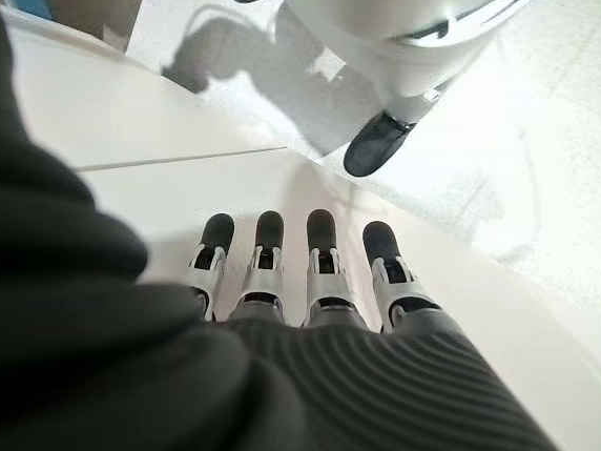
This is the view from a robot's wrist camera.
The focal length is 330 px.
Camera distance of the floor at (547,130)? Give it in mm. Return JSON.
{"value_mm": 503}
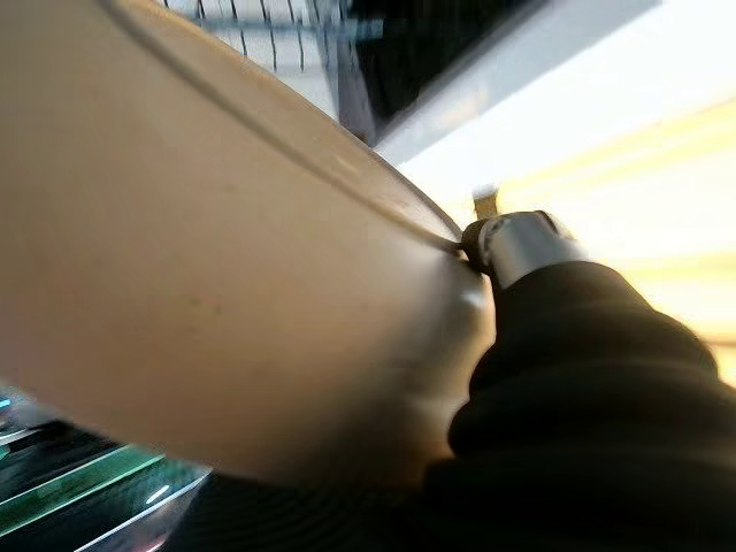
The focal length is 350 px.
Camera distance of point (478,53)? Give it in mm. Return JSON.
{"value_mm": 305}
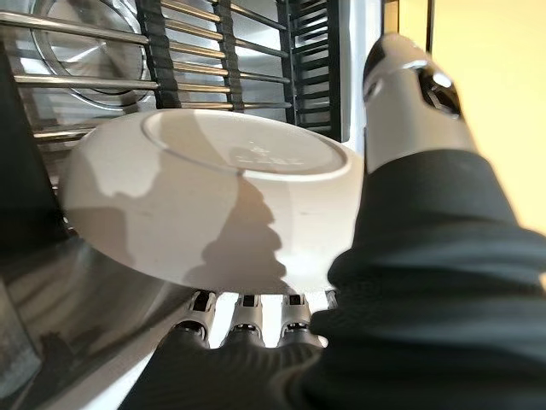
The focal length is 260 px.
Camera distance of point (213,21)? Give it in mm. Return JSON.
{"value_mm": 259}
